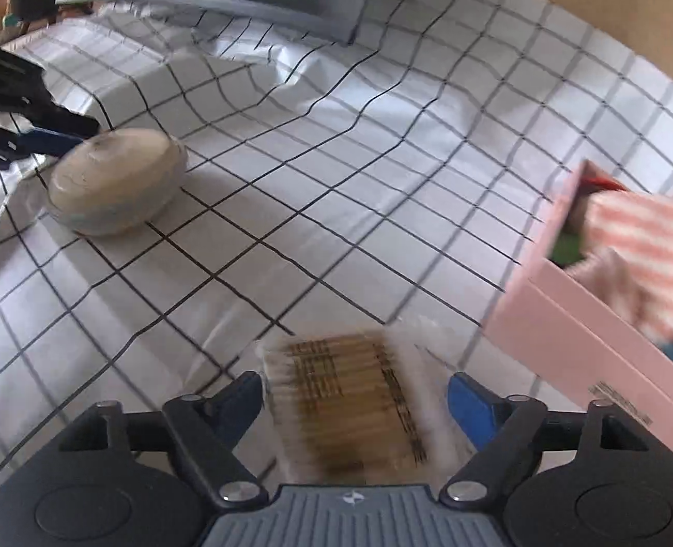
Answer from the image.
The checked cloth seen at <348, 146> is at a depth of 327 mm.
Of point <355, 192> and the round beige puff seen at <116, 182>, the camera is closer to the round beige puff seen at <116, 182>.
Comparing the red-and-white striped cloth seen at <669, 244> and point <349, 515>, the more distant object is the red-and-white striped cloth seen at <669, 244>.
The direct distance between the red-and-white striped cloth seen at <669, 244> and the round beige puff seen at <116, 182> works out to 333 mm.
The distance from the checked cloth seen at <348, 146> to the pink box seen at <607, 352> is 260 mm.
